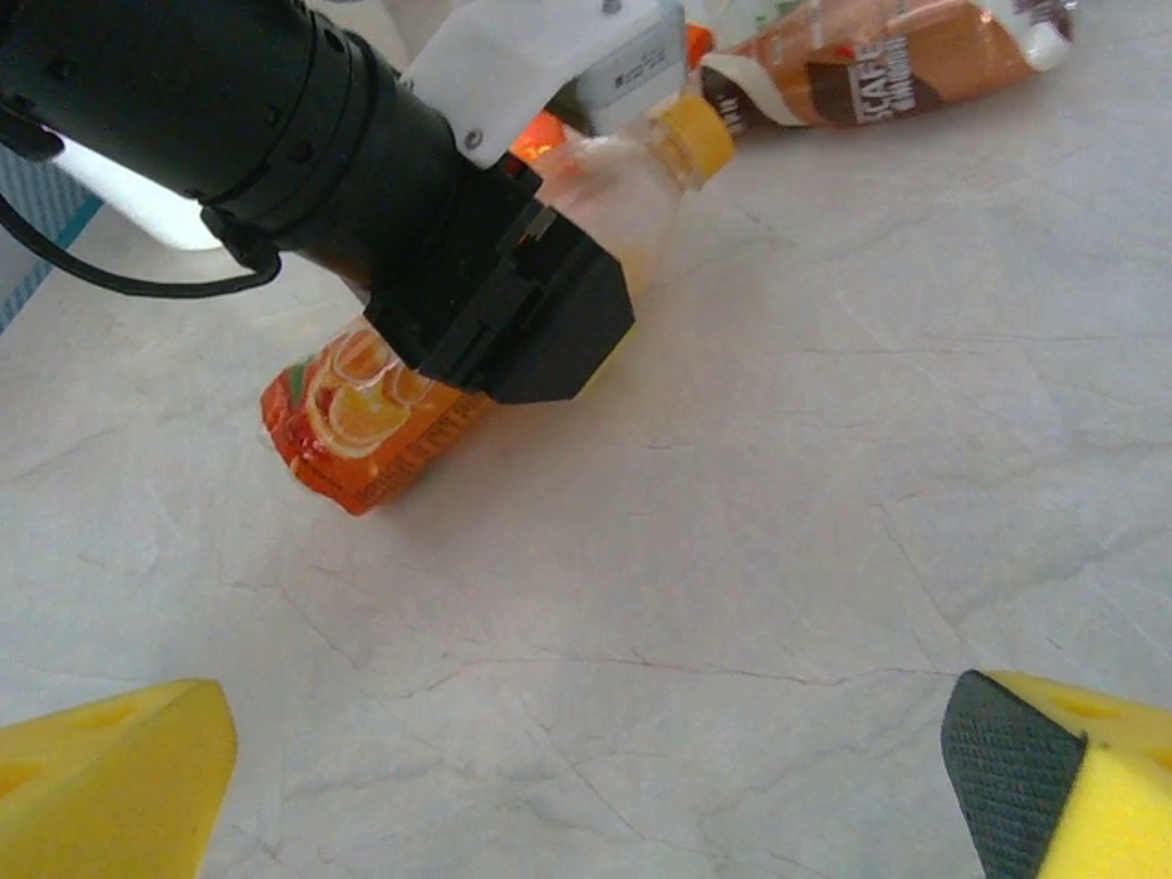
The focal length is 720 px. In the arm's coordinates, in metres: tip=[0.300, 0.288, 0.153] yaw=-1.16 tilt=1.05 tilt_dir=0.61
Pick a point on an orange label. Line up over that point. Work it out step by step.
Orange label: pixel (368, 418)
Spot straight below the gripper: (753, 810)
Error right in the image ≈ -0.111 m
Error up in the image ≈ 0.124 m
Image right, in the arm's axes = (cos(yaw), sin(yaw)) = (cos(-1.16), sin(-1.16)) = (0.399, -0.917)
Image up, in the arm's axes = (-sin(yaw), cos(yaw)) = (0.917, 0.399)
Move = error right · image right + error up · image up = -0.111 · (0.399, -0.917) + 0.124 · (0.917, 0.399) = (0.069, 0.151) m
New position = tip + move = (0.300, 0.288) + (0.069, 0.151) = (0.369, 0.439) m
Length of the move = √(0.069² + 0.151²) = 0.166 m
Lined up before moving (within 0.02 m)? 0.166 ≥ 0.02, so no
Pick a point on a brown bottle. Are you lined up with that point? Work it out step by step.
Brown bottle: pixel (879, 63)
Spot straight below the gripper: (753, 810)
Error right in the image ≈ 0.089 m
Error up in the image ≈ 0.248 m
Image right, in the arm's axes = (cos(yaw), sin(yaw)) = (cos(-1.16), sin(-1.16)) = (0.399, -0.917)
Image up, in the arm's axes = (-sin(yaw), cos(yaw)) = (0.917, 0.399)
Move = error right · image right + error up · image up = 0.089 · (0.399, -0.917) + 0.248 · (0.917, 0.399) = (0.263, 0.017) m
New position = tip + move = (0.300, 0.288) + (0.263, 0.017) = (0.563, 0.305) m
Length of the move = √(0.263² + 0.017²) = 0.264 m
Lined up (within 0.02 m)? 0.264 ≥ 0.02, so no
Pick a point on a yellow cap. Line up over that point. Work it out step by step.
Yellow cap: pixel (696, 134)
Spot straight below the gripper: (753, 810)
Error right in the image ≈ 0.017 m (measured in the arm's xy plane; from this camera angle, the point appears left of the landing spot)
Error up in the image ≈ 0.213 m
Image right, in the arm's axes = (cos(yaw), sin(yaw)) = (cos(-1.16), sin(-1.16)) = (0.399, -0.917)
Image up, in the arm's axes = (-sin(yaw), cos(yaw)) = (0.917, 0.399)
Move = error right · image right + error up · image up = 0.017 · (0.399, -0.917) + 0.213 · (0.917, 0.399) = (0.202, 0.069) m
New position = tip + move = (0.300, 0.288) + (0.202, 0.069) = (0.502, 0.357) m
Length of the move = √(0.202² + 0.069²) = 0.213 m
Lined up before moving (within 0.02 m)? 0.213 ≥ 0.02, so no
